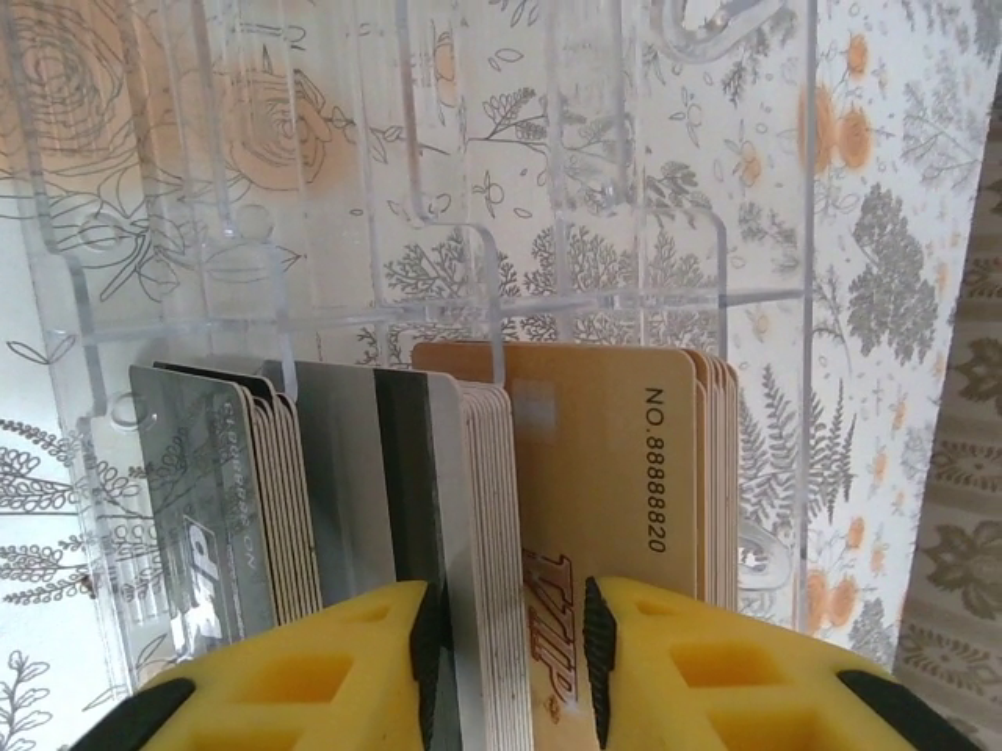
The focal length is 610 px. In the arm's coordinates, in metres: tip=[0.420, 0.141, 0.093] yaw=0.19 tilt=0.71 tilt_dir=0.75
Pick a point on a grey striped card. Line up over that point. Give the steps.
Grey striped card: pixel (360, 470)
Going straight down, the gripper lands at: (513, 607)
Offset right in the image: about -0.015 m
Offset up in the image: about 0.020 m
Image right, in the arm's axes = (cos(yaw), sin(yaw)) = (cos(0.19), sin(0.19)) = (0.982, 0.189)
Image up, in the arm's axes = (-sin(yaw), cos(yaw)) = (-0.189, 0.982)
Move = offset right * image right + offset up * image up = -0.015 * (0.982, 0.189) + 0.020 * (-0.189, 0.982) = (-0.019, 0.017) m
Target = tip + move = (0.420, 0.141) + (-0.019, 0.017) = (0.401, 0.158) m
Distance to move = sqrt((-0.019)^2 + 0.017^2) = 0.025 m
Lined up already (within 0.02 m)? 0.025 >= 0.02, so no
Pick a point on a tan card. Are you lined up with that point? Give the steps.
Tan card: pixel (627, 454)
Going straight down, the gripper lands at: (513, 607)
Offset right in the image: about 0.012 m
Offset up in the image: about 0.024 m
Image right, in the arm's axes = (cos(yaw), sin(yaw)) = (cos(0.19), sin(0.19)) = (0.982, 0.189)
Image up, in the arm's axes = (-sin(yaw), cos(yaw)) = (-0.189, 0.982)
Move = offset right * image right + offset up * image up = 0.012 * (0.982, 0.189) + 0.024 * (-0.189, 0.982) = (0.007, 0.026) m
Target = tip + move = (0.420, 0.141) + (0.007, 0.026) = (0.427, 0.167) m
Distance to move = sqrt(0.007^2 + 0.026^2) = 0.027 m
Lined up (within 0.02 m)? 0.027 >= 0.02, so no
